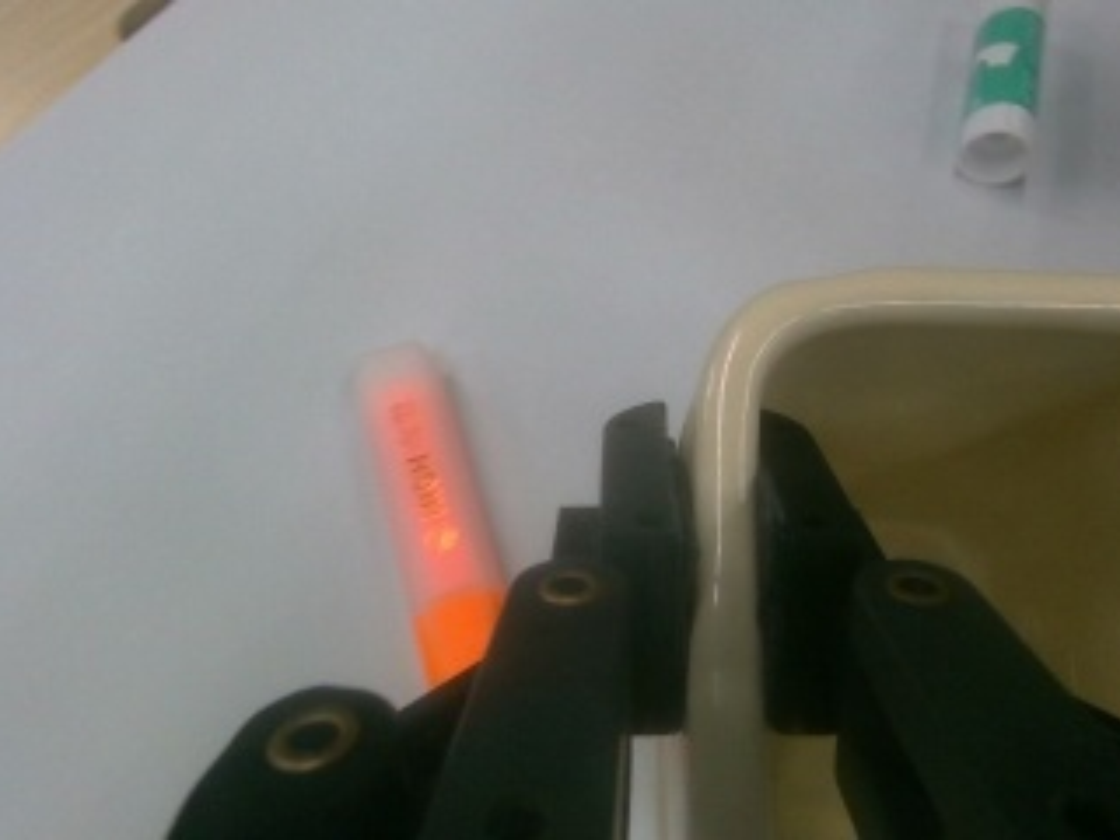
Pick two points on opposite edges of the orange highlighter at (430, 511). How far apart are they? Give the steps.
Actual size ≈ 2.3 cm
Edges: (391, 521), (476, 500)
Size in pixels = √((476 - 391)² + (521 - 500)²) = 88 px
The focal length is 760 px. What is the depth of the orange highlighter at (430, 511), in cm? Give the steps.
Depth = focal length × actual size / size in pixels = 760 × 2.3 / 88 = 19.9 cm
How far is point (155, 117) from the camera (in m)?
0.282
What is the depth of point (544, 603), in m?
0.068
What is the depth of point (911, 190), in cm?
27.9
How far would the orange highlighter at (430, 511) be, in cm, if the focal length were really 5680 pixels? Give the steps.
Depth = focal length × actual size / size in pixels = 5680 × 2.3 / 88 = 148.5 cm
